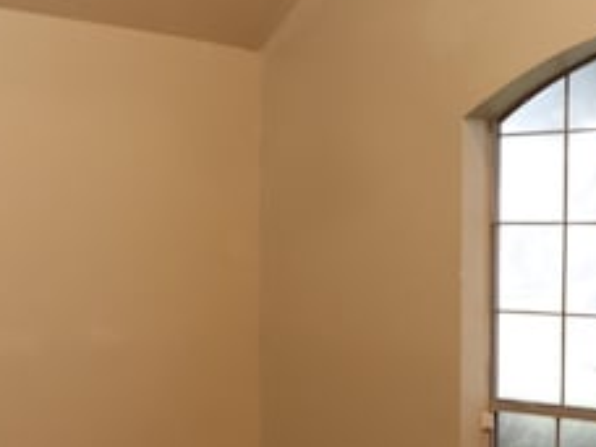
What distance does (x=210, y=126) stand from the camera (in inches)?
178

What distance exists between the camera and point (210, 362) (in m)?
4.50

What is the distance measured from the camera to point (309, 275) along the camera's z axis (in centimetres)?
450

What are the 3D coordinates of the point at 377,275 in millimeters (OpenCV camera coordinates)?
(294, 196, 4271)

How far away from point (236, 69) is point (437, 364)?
56.8 inches

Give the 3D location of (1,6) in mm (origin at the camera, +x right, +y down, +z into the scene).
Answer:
(-982, -714, 3827)

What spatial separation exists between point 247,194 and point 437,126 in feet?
3.04

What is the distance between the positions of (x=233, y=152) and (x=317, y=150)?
0.36 metres

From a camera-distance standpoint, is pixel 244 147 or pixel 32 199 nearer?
pixel 32 199

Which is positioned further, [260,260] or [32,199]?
[260,260]

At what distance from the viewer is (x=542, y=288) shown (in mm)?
4000

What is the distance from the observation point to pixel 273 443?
182 inches

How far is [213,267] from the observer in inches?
178

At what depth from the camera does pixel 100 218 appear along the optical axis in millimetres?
4119

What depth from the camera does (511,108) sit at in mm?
4059

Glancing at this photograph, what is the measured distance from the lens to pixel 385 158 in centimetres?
425

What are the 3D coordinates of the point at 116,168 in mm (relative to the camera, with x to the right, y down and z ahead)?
(-661, -197, 4177)

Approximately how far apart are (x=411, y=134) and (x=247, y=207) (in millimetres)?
827

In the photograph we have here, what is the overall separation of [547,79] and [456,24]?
14.5 inches

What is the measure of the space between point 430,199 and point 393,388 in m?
0.71
